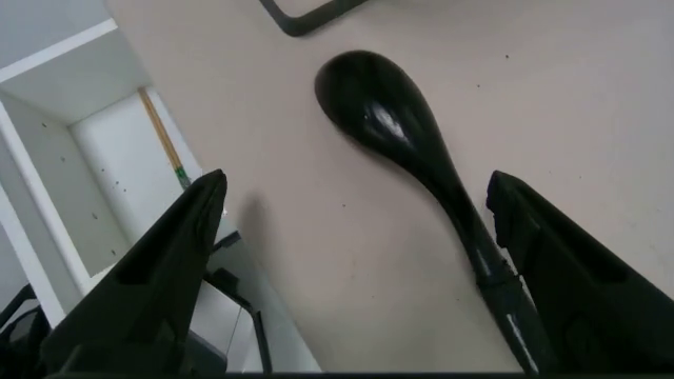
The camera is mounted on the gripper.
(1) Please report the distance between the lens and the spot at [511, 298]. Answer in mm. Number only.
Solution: 132
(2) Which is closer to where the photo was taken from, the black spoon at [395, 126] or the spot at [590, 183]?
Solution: black spoon at [395, 126]
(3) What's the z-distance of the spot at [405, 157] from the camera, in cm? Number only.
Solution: 13.8
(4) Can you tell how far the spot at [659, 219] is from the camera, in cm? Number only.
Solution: 16.6
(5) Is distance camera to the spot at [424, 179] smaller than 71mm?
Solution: no
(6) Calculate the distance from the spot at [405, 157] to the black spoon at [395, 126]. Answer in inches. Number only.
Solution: 0.5
